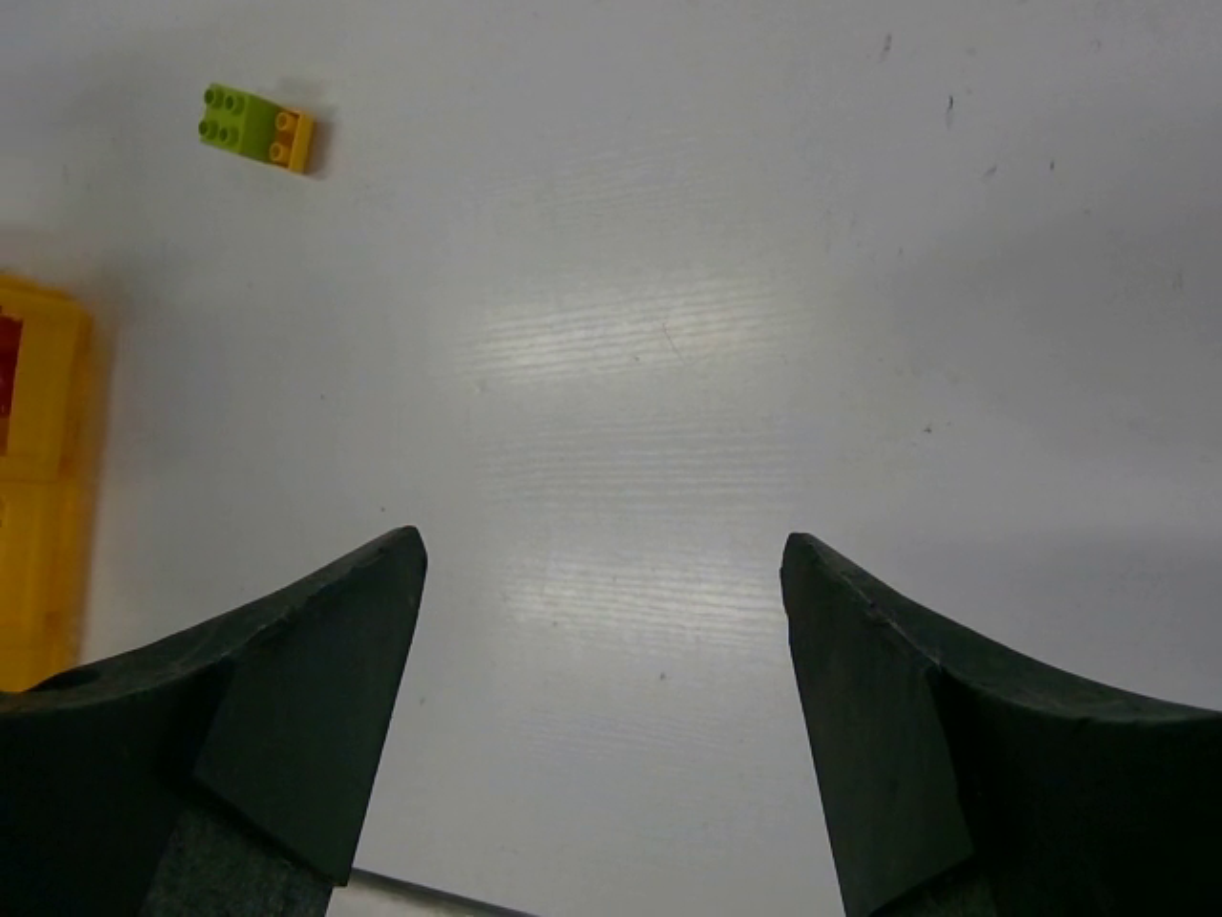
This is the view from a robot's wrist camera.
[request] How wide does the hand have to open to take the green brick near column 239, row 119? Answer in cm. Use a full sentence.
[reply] The width of the green brick near column 239, row 119 is 3.8 centimeters.
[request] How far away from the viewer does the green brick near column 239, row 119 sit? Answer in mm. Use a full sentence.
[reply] Seen from the camera, the green brick near column 239, row 119 lies at a depth of 387 millimeters.
